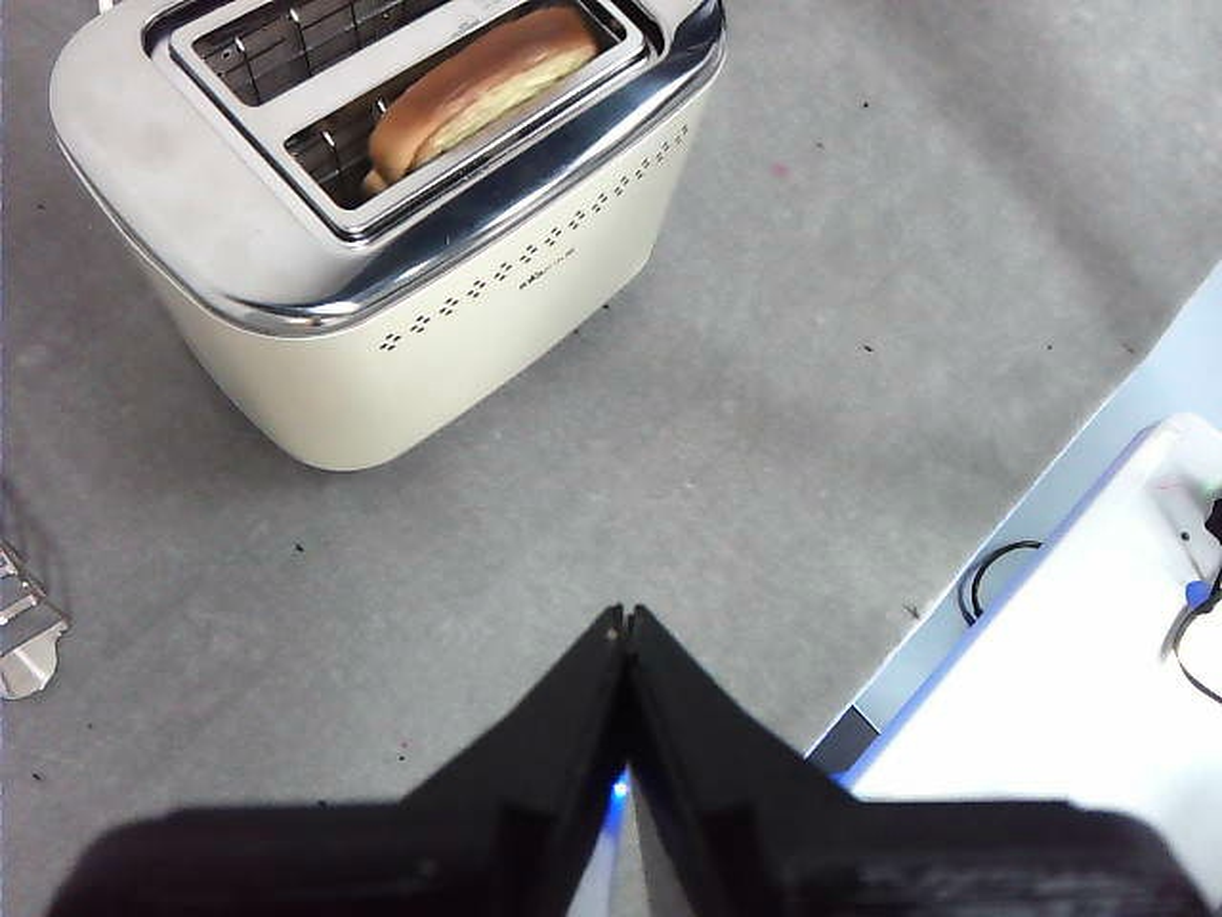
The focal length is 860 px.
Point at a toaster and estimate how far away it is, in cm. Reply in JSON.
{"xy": [384, 325], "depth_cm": 30.8}
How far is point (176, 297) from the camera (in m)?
0.310
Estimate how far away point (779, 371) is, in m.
0.520
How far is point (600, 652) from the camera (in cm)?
11.2
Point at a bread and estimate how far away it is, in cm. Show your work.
Pixel: (476, 83)
Edge pixels: (449, 59), (488, 124)
Size in pixels = √((488 - 449)² + (124 - 59)²) = 76 px
Physical size ≈ 2.9 cm
Distance = focal length × physical size / size in pixels = 860 × 2.9 / 76 = 32.8 cm
